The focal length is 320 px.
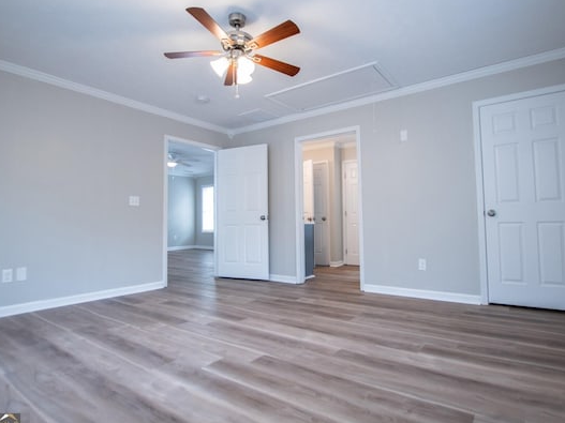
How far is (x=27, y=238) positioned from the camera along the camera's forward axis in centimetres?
331

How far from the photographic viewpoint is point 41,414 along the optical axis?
151 centimetres

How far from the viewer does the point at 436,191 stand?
137 inches

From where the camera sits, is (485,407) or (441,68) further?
(441,68)

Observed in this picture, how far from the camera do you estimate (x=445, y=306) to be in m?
3.16

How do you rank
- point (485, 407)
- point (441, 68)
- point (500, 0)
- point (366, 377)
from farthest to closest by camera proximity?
point (441, 68)
point (500, 0)
point (366, 377)
point (485, 407)

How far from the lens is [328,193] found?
256 inches

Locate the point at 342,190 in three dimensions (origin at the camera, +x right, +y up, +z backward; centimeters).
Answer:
(127, 45, -660)

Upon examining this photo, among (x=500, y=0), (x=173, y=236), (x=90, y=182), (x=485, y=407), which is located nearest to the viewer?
(x=485, y=407)

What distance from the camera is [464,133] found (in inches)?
131

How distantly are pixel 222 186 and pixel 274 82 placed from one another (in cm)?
212

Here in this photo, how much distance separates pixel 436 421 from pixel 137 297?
349 centimetres

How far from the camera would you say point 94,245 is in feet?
12.4

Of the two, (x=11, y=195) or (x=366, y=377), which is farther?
(x=11, y=195)

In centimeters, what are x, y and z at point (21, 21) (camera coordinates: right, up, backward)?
(-201, 147, -253)

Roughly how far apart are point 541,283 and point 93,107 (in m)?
5.14

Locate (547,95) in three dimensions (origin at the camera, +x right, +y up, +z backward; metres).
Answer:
(2.53, 1.11, -2.92)

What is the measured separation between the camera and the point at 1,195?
3.17 m

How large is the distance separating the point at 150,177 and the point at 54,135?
1.13m

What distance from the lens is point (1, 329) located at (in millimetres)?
2754

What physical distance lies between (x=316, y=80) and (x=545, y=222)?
2.69 meters

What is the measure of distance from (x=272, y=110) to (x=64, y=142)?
2.51m

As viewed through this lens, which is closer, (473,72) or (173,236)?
(473,72)
